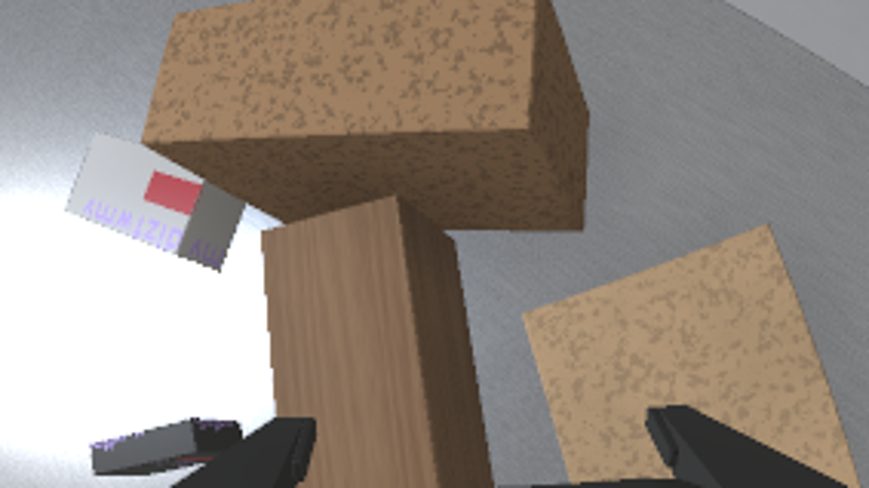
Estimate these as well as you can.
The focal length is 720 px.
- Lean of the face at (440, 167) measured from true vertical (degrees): 0°
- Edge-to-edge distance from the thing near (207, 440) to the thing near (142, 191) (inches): 3.1 inches
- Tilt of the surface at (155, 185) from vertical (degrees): 90°
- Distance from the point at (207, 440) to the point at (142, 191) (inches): 5.2 inches
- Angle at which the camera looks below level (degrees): 66°
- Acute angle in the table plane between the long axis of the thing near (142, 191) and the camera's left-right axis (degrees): 20°
